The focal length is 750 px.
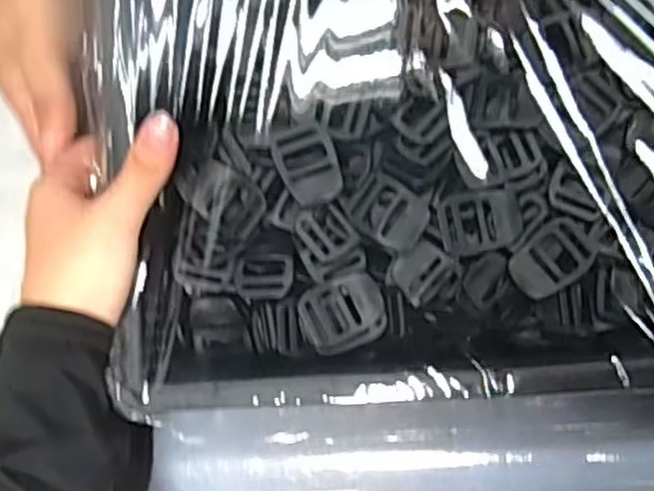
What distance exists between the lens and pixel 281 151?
36.8cm

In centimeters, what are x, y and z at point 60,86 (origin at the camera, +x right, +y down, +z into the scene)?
(-12.4, -7.3, 37.8)

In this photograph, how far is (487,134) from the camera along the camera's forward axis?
354 mm

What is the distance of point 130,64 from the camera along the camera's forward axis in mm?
357

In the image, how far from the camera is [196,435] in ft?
1.258

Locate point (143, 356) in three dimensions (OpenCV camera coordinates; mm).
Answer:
(-78, 49, 334)

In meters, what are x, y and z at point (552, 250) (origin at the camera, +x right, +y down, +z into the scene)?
(0.108, 0.003, 0.347)

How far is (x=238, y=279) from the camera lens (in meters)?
0.372

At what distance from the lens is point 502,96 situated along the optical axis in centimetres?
35.8

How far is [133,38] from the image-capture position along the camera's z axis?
0.358 meters

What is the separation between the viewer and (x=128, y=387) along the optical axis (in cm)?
33.3

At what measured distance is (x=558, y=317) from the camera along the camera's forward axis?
13.59 inches
